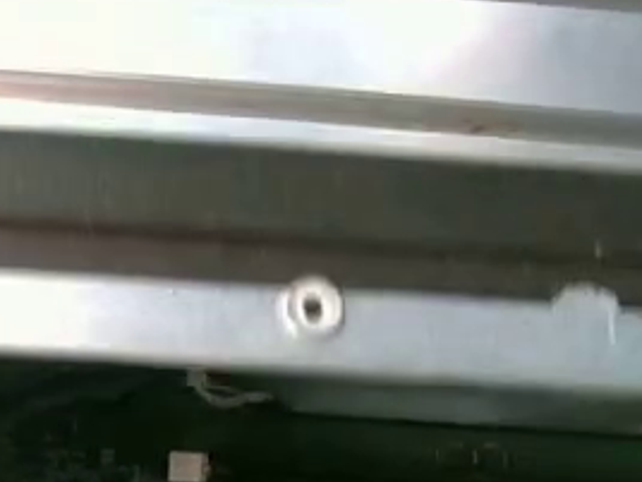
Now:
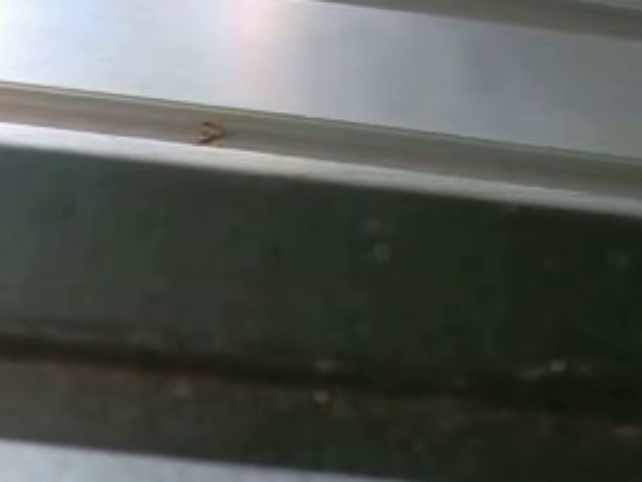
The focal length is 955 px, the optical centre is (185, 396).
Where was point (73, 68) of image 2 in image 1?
[366, 73]
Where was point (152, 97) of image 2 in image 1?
[434, 96]
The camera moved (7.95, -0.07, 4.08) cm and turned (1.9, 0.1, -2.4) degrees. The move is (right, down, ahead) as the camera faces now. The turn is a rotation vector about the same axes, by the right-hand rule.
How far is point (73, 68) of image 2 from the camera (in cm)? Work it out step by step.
Same point in image 1: (366, 73)
Lens distortion: small
Without the rotation = (366, 73) rotated by (-1.9, -0.1, 2.4) degrees = (375, 116)
Disparity in x = 375 − 73 = 302 px
Pixels from centre = 375 − 185 = 190 px
Depth = (focal length × move right − pixels from centre × move ahead) ÷ disparity = (955 × 7.95 − 190 × 4.08) ÷ 302 = (7592.25 − 775.2) ÷ 302 = 6817.05 ÷ 302 = 22.6 cm
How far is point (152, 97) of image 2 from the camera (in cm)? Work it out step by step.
Same point in image 1: (434, 96)
Lens distortion: small
Without the rotation = (434, 96) rotated by (-1.9, -0.1, 2.4) degrees = (441, 141)
Disparity in x = 441 − 152 = 289 px
Pixels from centre = 441 − 185 = 256 px
Depth = (focal length × move right − pixels from centre × move ahead) ÷ disparity = (955 × 7.95 − 256 × 4.08) ÷ 289 = (7592.25 − 1044.48) ÷ 289 = 6547.77 ÷ 289 = 22.7 cm
